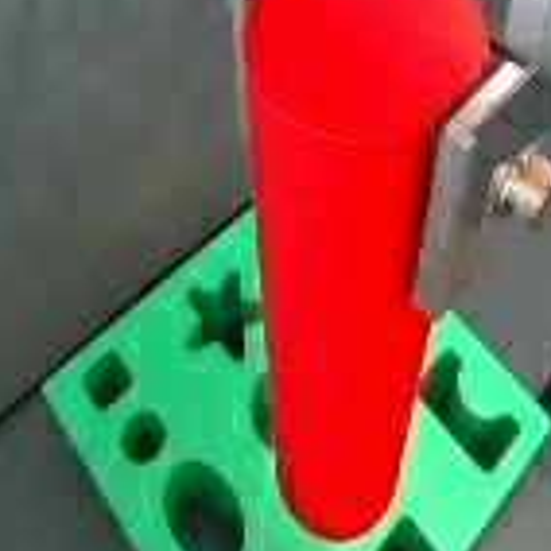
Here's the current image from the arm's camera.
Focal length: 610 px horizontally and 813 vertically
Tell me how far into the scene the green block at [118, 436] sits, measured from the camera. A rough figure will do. Around 366mm
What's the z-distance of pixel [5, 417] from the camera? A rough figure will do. Around 427mm
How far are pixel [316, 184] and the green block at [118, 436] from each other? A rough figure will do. Around 277mm
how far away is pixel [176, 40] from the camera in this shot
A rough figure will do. Around 474mm
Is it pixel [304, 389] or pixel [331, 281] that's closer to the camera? Pixel [331, 281]
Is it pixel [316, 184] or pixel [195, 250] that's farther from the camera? Pixel [195, 250]
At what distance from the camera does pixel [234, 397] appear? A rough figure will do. Around 380mm
